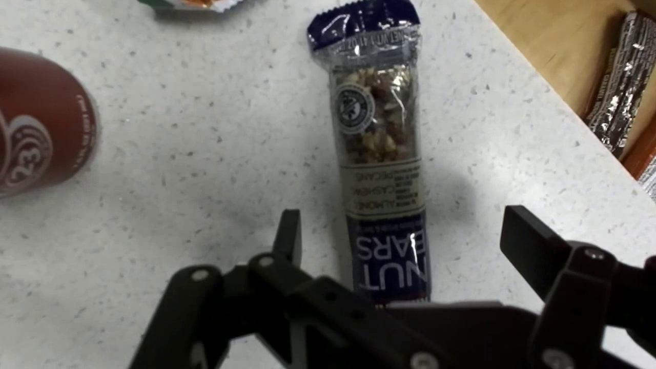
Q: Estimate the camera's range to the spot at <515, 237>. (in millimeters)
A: 147 mm
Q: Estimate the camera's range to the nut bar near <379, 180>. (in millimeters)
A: 153 mm
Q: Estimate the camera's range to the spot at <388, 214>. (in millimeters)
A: 155 mm
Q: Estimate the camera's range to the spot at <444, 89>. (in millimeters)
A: 166 mm
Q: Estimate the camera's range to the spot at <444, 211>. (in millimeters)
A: 176 mm
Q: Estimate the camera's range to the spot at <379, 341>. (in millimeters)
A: 74 mm
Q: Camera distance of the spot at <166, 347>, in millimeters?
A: 79 mm
